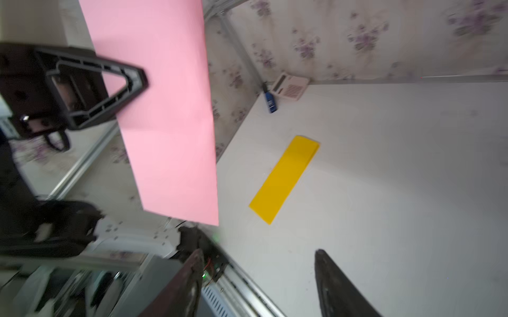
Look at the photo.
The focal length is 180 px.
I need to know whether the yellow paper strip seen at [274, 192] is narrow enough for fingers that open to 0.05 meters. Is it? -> no
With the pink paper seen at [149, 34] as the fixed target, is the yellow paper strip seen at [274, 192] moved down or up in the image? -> up
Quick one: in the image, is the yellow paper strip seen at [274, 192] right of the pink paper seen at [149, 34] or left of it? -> right
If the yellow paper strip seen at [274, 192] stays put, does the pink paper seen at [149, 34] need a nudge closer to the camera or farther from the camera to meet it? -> farther
